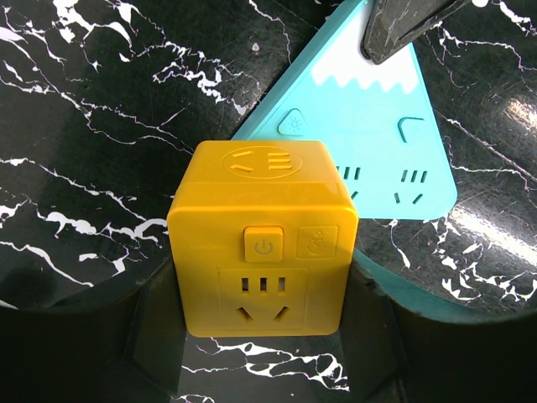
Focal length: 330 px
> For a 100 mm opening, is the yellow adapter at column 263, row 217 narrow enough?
Yes.
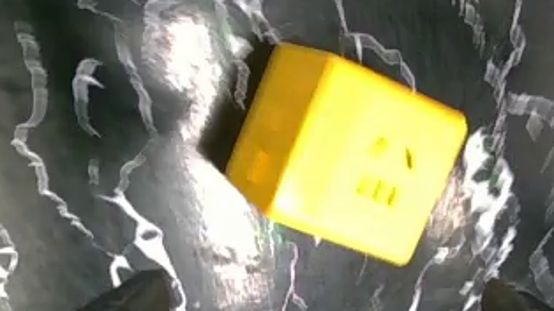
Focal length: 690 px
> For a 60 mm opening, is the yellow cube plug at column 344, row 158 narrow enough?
No.
